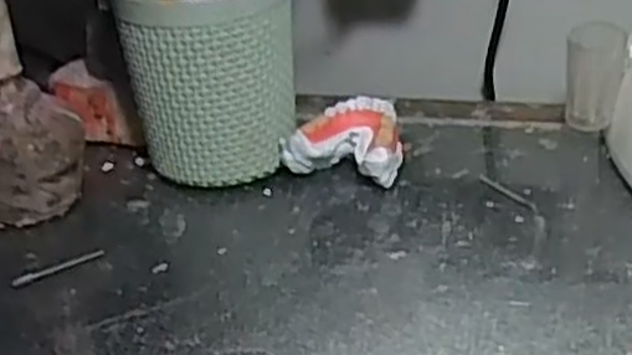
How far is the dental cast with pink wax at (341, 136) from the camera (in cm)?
52.0
